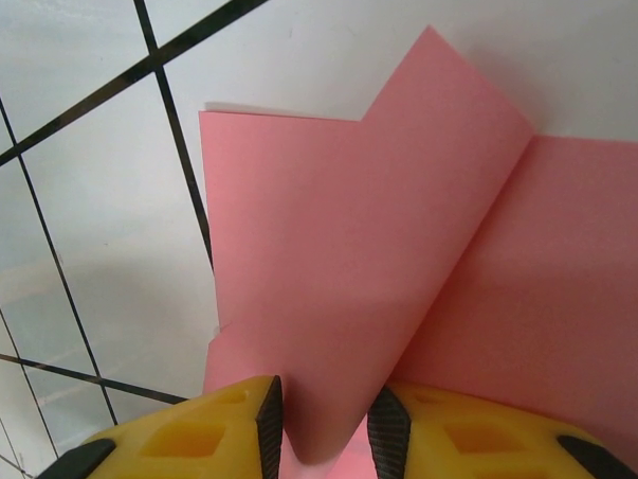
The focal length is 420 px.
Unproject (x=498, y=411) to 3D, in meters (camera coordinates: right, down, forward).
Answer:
(0.031, 0.029, 0.070)

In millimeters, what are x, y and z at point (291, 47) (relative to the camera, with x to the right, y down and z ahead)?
(-5, -36, 79)

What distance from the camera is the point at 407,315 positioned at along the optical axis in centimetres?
7.1

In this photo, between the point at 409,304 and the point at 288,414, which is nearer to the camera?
the point at 409,304

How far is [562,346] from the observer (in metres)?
0.066

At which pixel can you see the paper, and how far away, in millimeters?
(336, 258), 78 millimeters

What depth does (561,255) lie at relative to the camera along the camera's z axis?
0.205ft

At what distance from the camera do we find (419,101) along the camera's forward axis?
63 mm

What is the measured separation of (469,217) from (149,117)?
87mm

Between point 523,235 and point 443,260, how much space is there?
1.3cm

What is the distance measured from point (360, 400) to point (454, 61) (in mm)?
62

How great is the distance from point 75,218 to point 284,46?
11.1 centimetres

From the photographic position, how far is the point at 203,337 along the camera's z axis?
0.408ft

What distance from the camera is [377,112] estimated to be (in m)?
0.068

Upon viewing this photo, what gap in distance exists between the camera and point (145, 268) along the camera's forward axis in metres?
0.132

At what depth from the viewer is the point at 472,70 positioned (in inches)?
2.32

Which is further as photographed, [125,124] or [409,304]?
[125,124]
